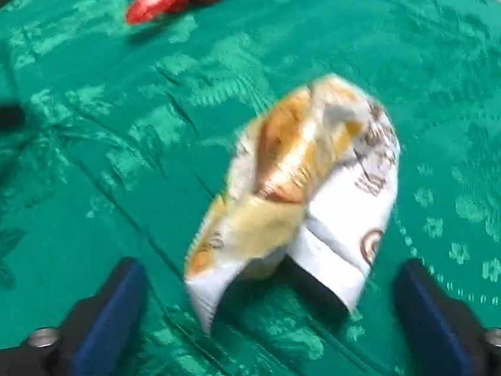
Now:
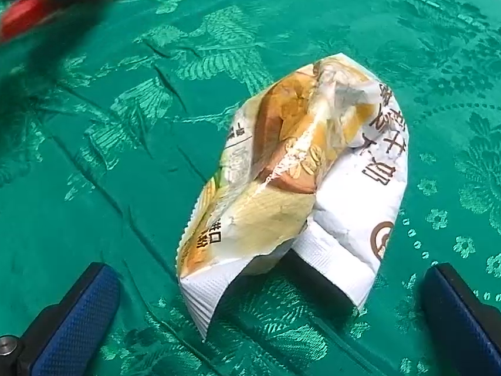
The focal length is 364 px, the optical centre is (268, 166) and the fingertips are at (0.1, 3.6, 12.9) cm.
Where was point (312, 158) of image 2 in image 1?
[301, 173]
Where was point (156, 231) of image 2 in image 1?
[170, 244]
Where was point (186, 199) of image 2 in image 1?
[197, 215]
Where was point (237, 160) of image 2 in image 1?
[241, 178]
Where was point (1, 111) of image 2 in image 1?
[27, 138]
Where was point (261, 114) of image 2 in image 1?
[263, 135]
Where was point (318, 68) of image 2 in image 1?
[312, 91]
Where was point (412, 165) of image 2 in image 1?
[402, 176]
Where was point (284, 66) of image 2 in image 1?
[288, 89]
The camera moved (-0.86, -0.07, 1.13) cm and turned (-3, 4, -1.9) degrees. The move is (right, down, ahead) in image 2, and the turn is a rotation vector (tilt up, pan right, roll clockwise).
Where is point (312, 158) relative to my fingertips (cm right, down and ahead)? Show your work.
Match in image 1: (301, 173)
Lens distortion: small
With the camera's turn undone = (301, 173) rotated by (3, -4, 1.9) degrees = (276, 155)
Disparity in x = 276 − 312 = -36 px
Pixels from centre = 276 − 268 = 8 px
Depth = (focal length × move right − pixels from centre × move ahead) ÷ disparity = (364 × (-0.86) − 8 × 1.13) ÷ (-36) = (-313.04 − 9.04) ÷ (-36) = -322.08 ÷ (-36) = 8.9 cm
Right of the camera = (x − centre x) × depth ÷ focal length = (312 − 268) × 8.9 ÷ 364 = 1.1 cm
Down from the camera = (y − centre y) × depth ÷ focal length = (158 − 166) × 8.9 ÷ 364 = -0.2 cm
Offset = (right, down, depth) − fingertips = (1.1, -0.2, 8.9) − (0.1, 3.6, 12.9) = (1.0, -3.8, -4.0) cm
Between the fingers? no
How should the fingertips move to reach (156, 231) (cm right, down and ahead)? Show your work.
Match in image 1: (170, 244)
Lens distortion: small
With the camera's turn undone = (170, 244) rotated by (3, -4, 1.9) degrees = (141, 222)
Disparity in x = 141 − 156 = -15 px
Pixels from centre = 141 − 268 = -127 px
Depth = (focal length × move right − pixels from centre × move ahead) ÷ disparity = (364 × (-0.86) − (-127) × 1.13) ÷ (-15) = (-313.04 − (-143.51)) ÷ (-15) = -169.53 ÷ (-15) = 11.3 cm
Right of the camera ≈ -3.7 cm
Down from the camera ≈ 2.1 cm
Offset = (right, down, depth) − fingertips = (-3.7, 2.1, 11.3) − (0.1, 3.6, 12.9) = (-3.8, -1.5, -1.6) cm
Between the fingers? no
